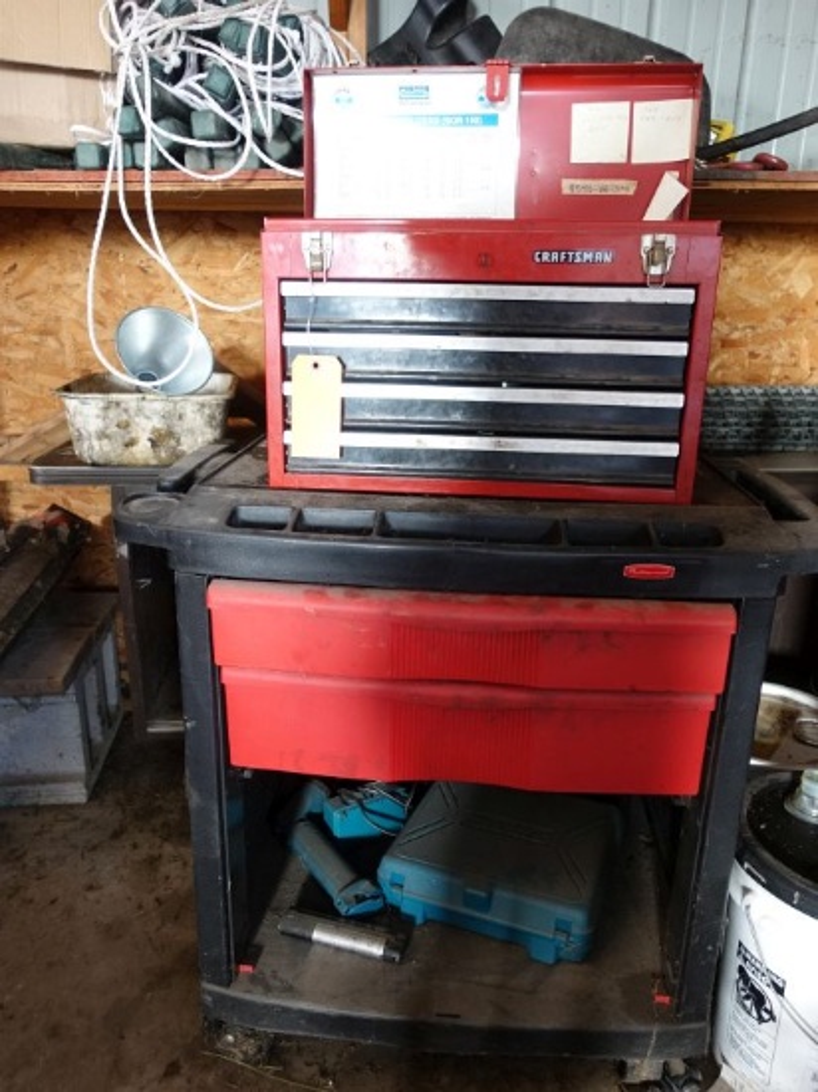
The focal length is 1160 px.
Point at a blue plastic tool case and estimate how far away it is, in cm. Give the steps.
Location: (507, 866)
Edges: (388, 852), (608, 878)
Apparent size = √((608 - 388)² + (878 - 852)²) = 222 px
Physical size ≈ 31.2 cm
Depth = focal length · physical size / apparent size = 1160 · 31.2 / 222 = 163.0 cm
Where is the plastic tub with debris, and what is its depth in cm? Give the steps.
Location: (141, 419)
Edges: (68, 423), (227, 415)
Apparent size = √((227 - 68)² + (423 - 415)²) = 159 px
Physical size ≈ 22.8 cm
Depth = focal length · physical size / apparent size = 1160 · 22.8 / 159 = 166.3 cm
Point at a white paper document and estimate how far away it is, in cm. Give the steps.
Location: (413, 145)
Edges: (314, 143), (519, 147)
Apparent size = √((519 - 314)² + (147 - 143)²) = 205 px
Physical size ≈ 25.4 cm
Depth = focal length · physical size / apparent size = 1160 · 25.4 / 205 = 143.7 cm
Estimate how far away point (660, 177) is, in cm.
144.7
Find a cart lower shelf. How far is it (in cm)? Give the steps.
Location: (473, 983)
Edges: (203, 987), (703, 1023)
Apparent size = √((703 - 203)² + (1023 - 987)²) = 501 px
Physical size ≈ 65.4 cm
Depth = focal length · physical size / apparent size = 1160 · 65.4 / 501 = 151.4 cm
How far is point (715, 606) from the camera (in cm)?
129.7
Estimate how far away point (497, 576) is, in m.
1.290
